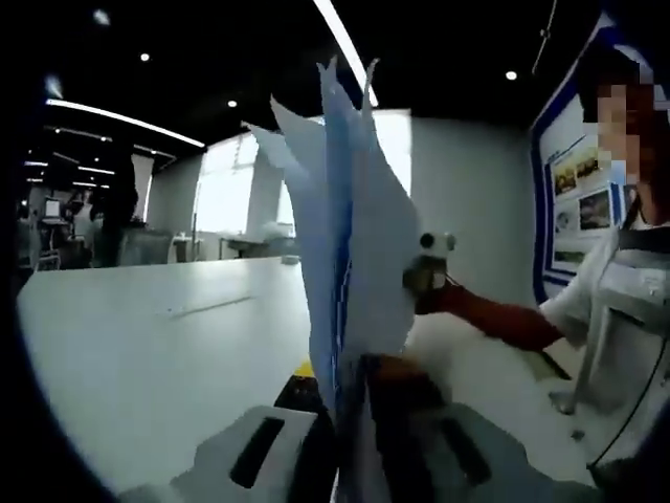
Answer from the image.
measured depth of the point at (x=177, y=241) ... 237.5 cm.
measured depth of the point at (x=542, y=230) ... 167.0 cm.
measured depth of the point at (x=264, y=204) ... 300.5 cm.
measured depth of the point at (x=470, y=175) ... 214.6 cm.
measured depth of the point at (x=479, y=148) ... 208.5 cm.
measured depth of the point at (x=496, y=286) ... 204.9 cm.
